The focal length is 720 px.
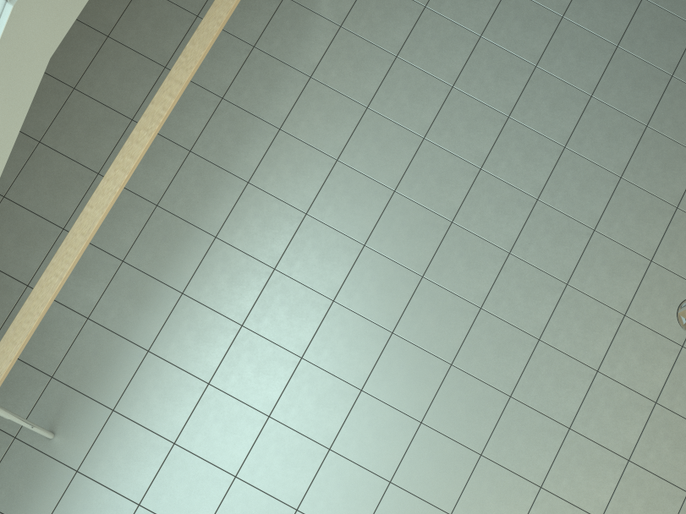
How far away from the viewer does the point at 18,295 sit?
3.38 metres

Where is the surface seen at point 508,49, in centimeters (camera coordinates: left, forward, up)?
(-84, 414, 101)

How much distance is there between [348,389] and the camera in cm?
337

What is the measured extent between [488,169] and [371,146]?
0.60 meters

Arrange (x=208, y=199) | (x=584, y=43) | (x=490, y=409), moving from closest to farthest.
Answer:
(x=490, y=409), (x=208, y=199), (x=584, y=43)

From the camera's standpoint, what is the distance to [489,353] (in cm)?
351

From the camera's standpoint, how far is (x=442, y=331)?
11.6 ft

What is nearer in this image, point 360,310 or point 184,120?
point 360,310

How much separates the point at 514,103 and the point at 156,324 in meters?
2.13

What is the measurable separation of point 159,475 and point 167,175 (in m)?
1.46

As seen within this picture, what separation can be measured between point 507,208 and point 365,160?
747 millimetres

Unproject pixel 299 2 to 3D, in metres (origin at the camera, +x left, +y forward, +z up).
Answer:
(0.23, 4.11, 1.24)

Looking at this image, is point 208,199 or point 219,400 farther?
point 208,199

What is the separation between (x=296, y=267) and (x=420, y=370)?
780 mm

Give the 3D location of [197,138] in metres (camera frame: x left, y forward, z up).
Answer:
(0.72, 3.77, 0.56)

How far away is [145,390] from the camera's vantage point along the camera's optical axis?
327 centimetres

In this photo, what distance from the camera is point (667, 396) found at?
353 cm

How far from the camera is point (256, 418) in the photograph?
327 cm

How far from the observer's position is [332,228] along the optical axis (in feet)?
12.0

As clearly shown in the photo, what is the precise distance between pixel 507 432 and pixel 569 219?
1.14 m

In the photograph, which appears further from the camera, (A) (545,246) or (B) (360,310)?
(A) (545,246)

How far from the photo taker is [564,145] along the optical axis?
13.0ft

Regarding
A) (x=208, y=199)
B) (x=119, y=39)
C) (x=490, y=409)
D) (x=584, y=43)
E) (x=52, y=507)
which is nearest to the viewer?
(x=52, y=507)
